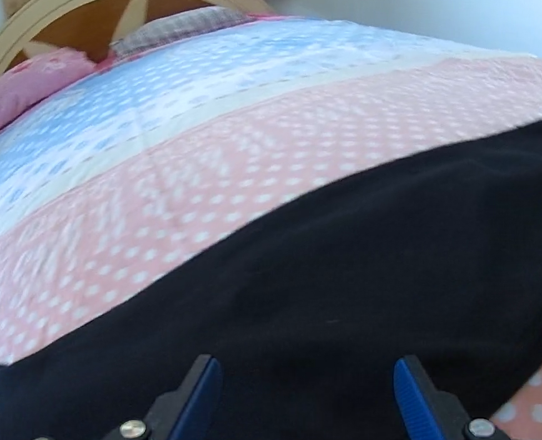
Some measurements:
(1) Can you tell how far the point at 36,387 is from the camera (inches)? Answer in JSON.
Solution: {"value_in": 5.3}
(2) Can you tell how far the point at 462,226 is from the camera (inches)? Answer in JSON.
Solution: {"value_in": 6.5}
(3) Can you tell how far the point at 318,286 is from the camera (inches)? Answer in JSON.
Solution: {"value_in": 6.2}
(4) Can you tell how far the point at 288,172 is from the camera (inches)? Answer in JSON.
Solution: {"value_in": 10.1}
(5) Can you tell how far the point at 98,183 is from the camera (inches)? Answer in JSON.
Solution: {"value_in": 13.4}
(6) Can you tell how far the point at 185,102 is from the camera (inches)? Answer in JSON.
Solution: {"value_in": 19.0}
